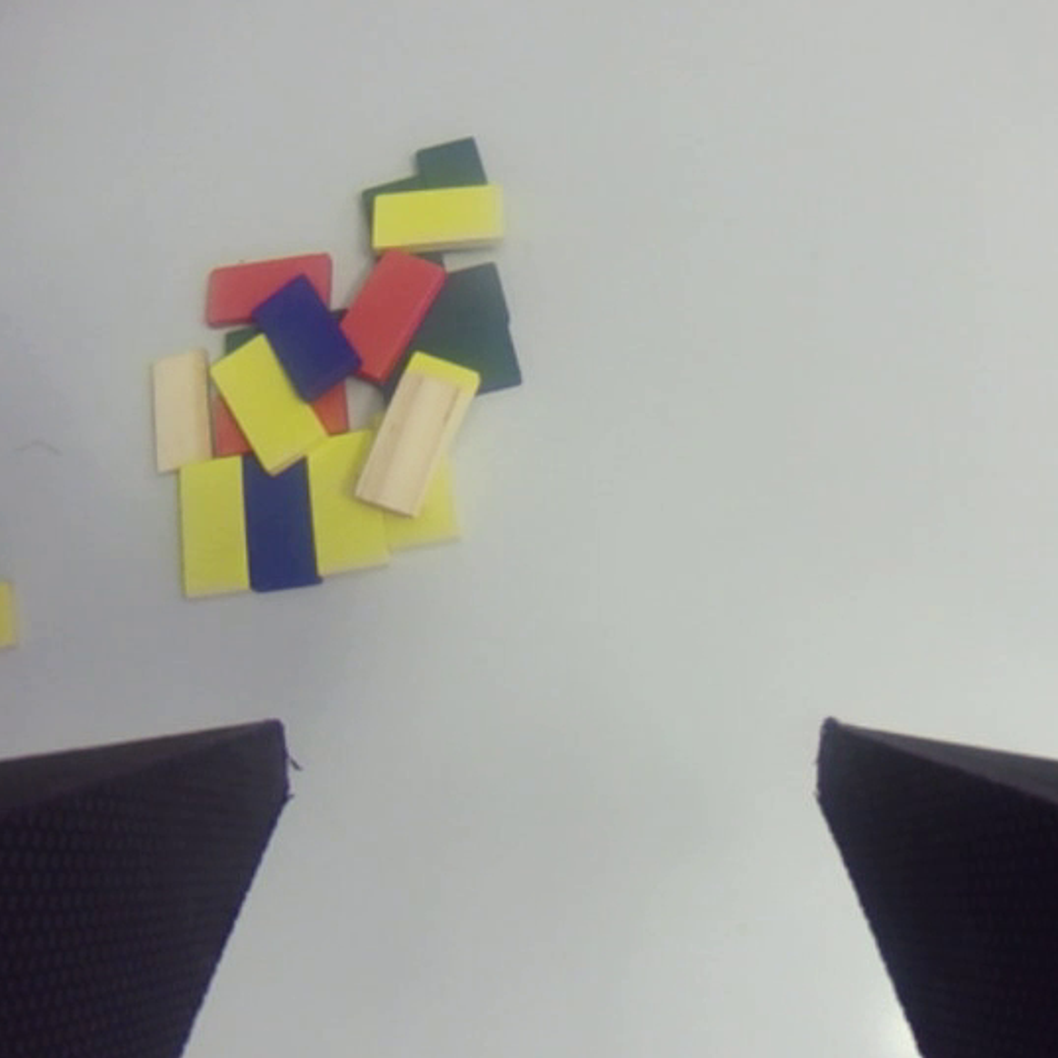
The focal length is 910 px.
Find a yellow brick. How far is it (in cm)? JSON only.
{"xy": [417, 217], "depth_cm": 27.7}
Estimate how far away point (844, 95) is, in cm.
30.3
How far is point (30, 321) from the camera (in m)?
0.28
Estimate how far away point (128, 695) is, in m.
0.25
